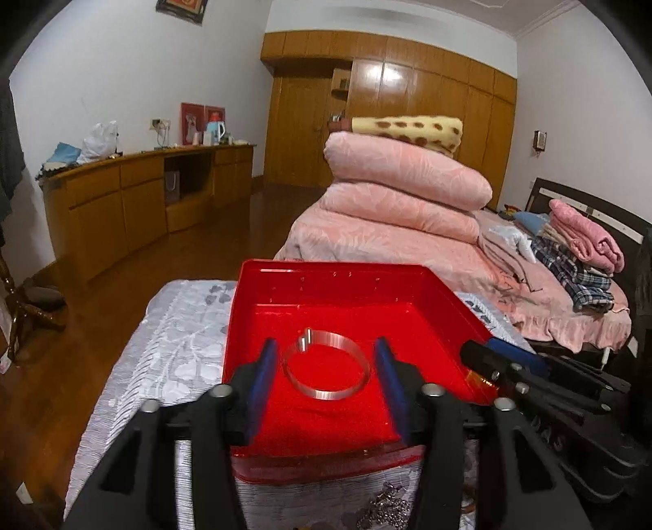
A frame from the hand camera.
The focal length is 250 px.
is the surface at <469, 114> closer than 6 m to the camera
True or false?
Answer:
true
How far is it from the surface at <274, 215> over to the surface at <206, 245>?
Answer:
0.9 m
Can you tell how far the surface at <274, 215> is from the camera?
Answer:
2.2 m
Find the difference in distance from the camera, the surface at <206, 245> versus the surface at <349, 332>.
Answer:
1.2 m
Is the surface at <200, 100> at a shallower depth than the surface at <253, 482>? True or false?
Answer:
false
